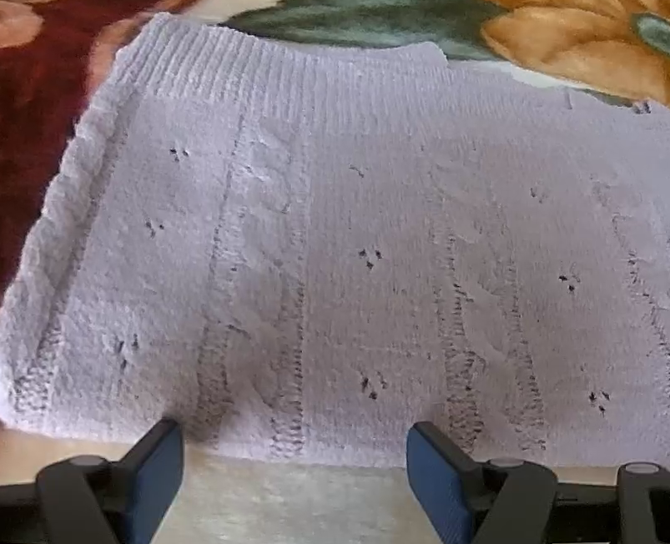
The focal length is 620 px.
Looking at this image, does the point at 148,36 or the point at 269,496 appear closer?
the point at 269,496

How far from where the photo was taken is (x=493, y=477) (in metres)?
0.103

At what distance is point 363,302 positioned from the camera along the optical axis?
0.654ft

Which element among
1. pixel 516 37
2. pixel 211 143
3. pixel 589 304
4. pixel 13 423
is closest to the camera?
pixel 13 423

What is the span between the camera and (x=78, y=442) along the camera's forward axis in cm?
16.3

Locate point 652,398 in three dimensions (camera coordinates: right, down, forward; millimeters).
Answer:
(112, 43, 194)

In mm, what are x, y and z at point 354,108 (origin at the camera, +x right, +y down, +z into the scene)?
(9, -76, 283)

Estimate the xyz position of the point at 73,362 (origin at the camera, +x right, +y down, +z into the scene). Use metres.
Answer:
(-0.070, 0.024, 0.156)

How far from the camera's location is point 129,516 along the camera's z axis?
0.093 meters

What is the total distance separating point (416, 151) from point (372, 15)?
8.62 inches

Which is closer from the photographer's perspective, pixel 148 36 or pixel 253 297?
pixel 253 297

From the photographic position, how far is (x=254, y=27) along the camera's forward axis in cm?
36.9

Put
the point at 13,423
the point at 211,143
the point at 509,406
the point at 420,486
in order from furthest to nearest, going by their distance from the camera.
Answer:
the point at 211,143, the point at 509,406, the point at 13,423, the point at 420,486

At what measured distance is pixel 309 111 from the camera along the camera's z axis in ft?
0.896

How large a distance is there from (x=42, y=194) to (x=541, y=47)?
0.392 m

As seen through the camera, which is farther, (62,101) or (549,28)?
(549,28)

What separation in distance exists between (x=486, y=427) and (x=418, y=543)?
0.131 feet

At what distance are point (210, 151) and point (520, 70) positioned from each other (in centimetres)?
24.0

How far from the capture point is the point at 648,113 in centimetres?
35.1

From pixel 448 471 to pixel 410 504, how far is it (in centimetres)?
6.3

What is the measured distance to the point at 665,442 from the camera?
0.616ft

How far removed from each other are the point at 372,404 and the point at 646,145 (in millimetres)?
250

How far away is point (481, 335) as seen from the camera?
196 millimetres
